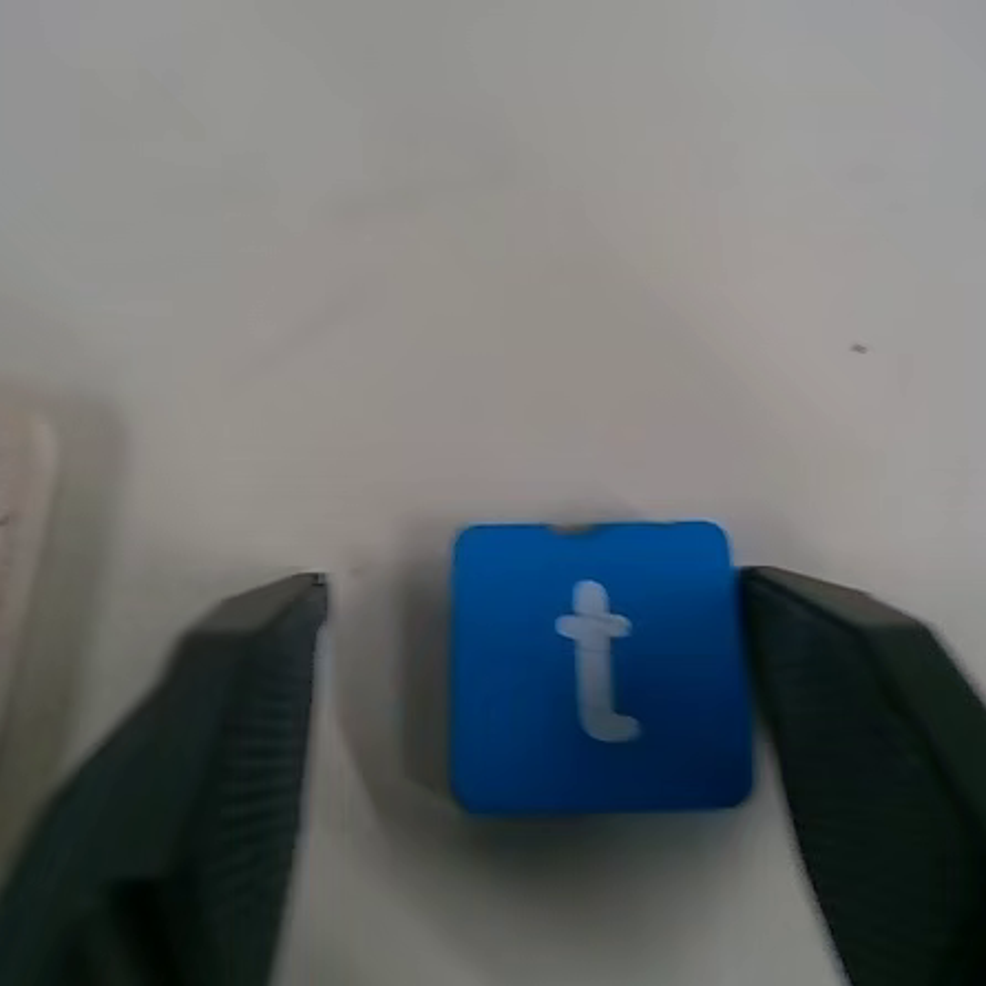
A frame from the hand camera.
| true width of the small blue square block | 3 cm |
